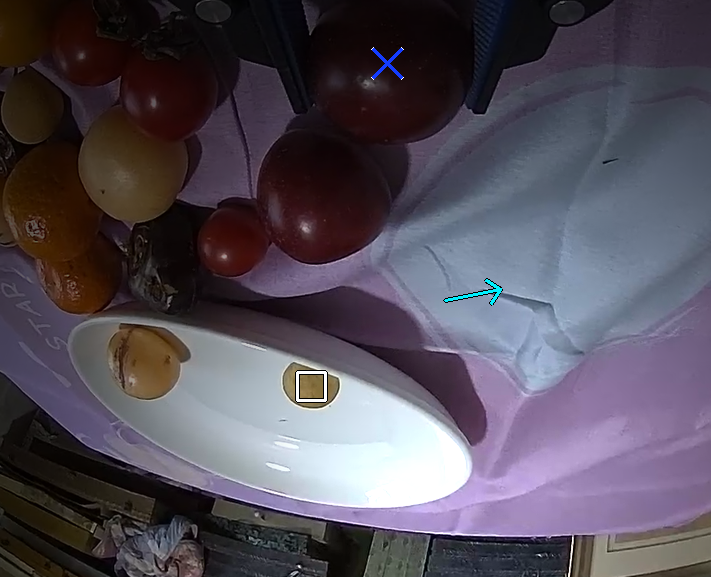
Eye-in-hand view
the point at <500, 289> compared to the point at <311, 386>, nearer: The point at <500, 289>.
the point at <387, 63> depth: 9.1cm.
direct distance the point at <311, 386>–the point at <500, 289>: 10.0cm.
